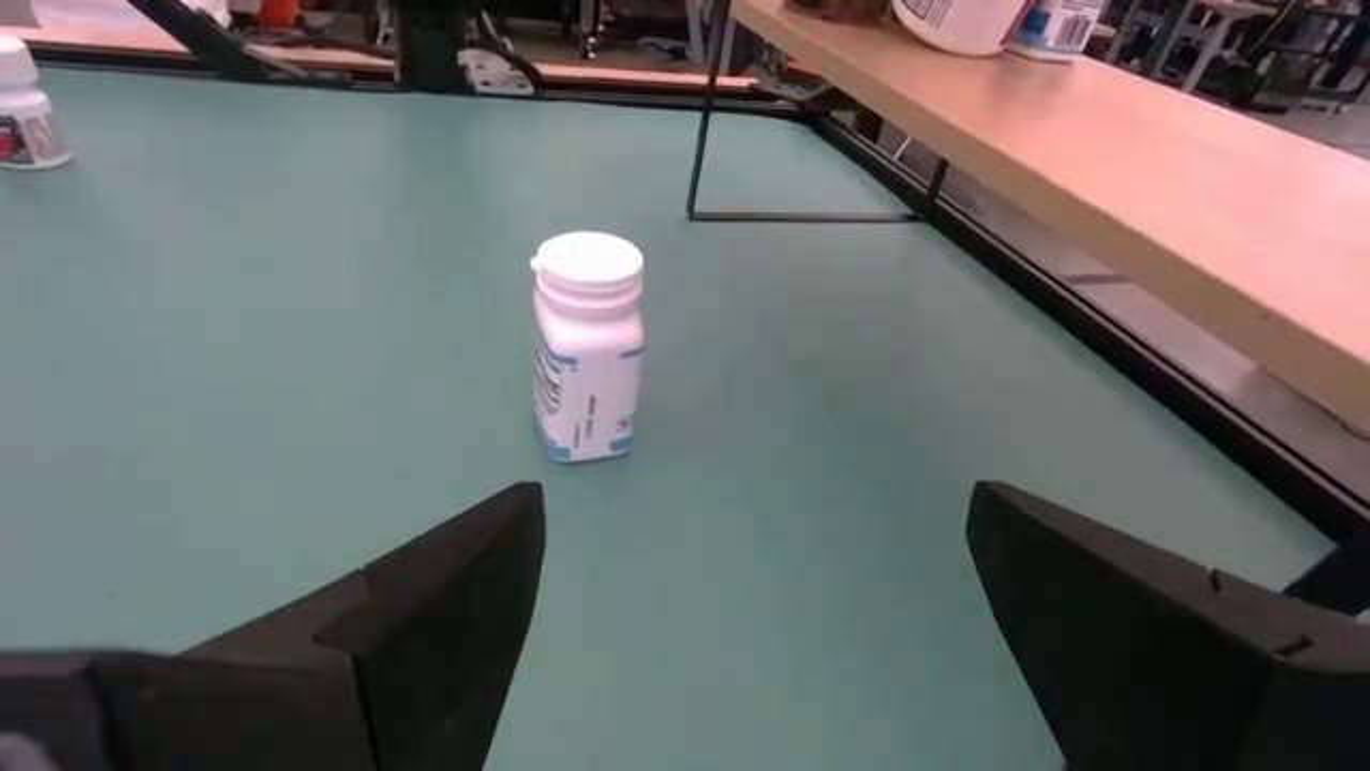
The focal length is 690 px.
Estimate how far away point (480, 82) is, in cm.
60.4
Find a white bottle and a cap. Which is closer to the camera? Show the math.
White bottle: pixel (587, 264), depth ≈ 25.0 cm
Cap: pixel (16, 61), depth ≈ 38.7 cm
Comparison: 25.0 < 38.7
Closer: white bottle
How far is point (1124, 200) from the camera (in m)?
0.20
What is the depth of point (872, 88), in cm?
28.0
